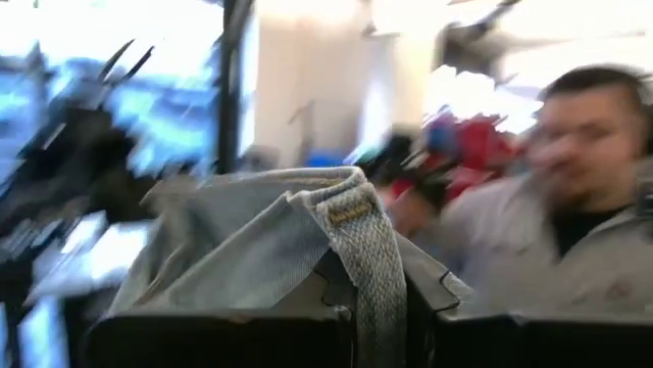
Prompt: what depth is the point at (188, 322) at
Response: Roughly 0.035 meters from the viewpoint.

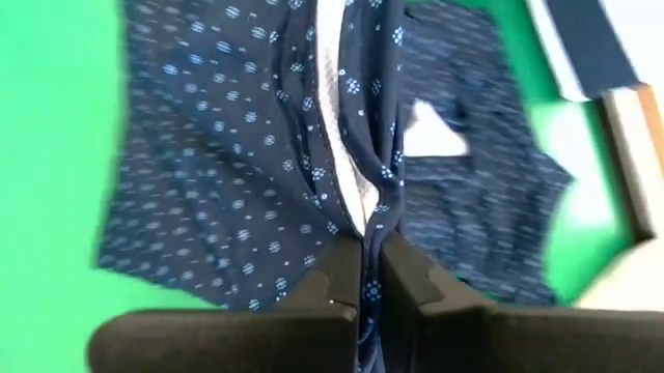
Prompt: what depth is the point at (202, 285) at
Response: Roughly 0.284 meters from the viewpoint.

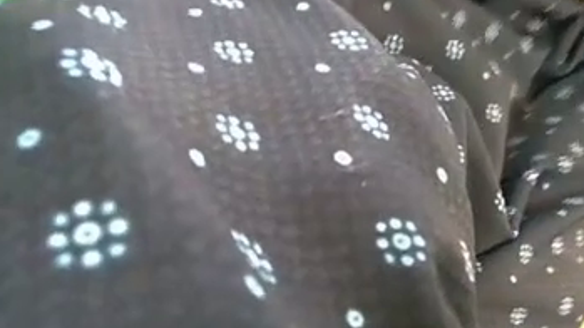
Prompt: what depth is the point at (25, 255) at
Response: Roughly 0.053 meters from the viewpoint.

